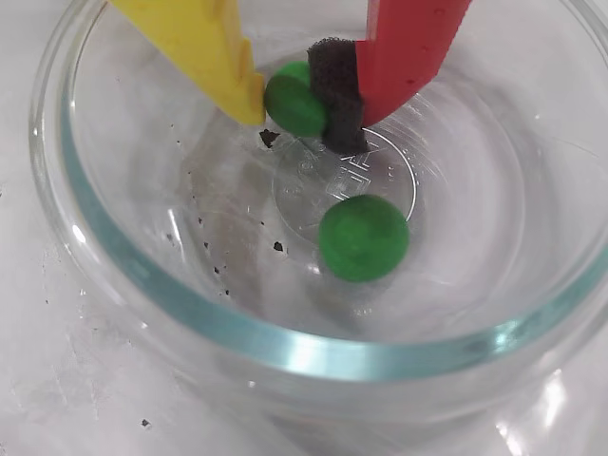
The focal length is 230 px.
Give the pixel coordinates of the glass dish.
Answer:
(115, 257)

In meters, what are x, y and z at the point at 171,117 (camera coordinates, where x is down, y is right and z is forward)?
(-0.052, -0.059, 0.110)

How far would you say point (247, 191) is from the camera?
105 millimetres

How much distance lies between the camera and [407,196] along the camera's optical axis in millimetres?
103

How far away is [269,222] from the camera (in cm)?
10.3

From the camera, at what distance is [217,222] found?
103 millimetres

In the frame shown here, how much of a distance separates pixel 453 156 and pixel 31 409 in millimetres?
199

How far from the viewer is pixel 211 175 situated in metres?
0.107

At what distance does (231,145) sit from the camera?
0.355 feet

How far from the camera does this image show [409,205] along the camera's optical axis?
0.338 ft

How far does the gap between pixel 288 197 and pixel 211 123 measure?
0.051m

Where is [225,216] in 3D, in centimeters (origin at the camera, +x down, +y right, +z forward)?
(-0.5, -3.2, 10.4)

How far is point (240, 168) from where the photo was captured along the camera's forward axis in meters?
0.107

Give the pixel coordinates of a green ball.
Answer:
(293, 105)
